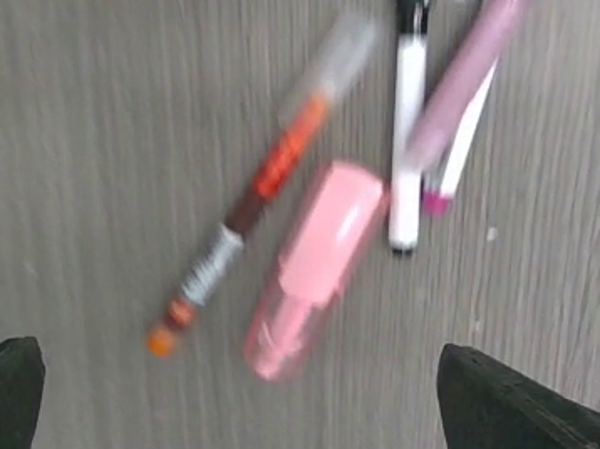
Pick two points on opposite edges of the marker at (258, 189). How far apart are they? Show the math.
True size ~ 14.1 cm
Edge pixels: (155, 352), (366, 19)
Size in pixels = sqrt((366 - 155)**2 + (352 - 19)**2) = 394 px
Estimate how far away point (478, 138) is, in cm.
23.9
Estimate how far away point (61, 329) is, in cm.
29.0
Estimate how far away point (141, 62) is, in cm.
25.1
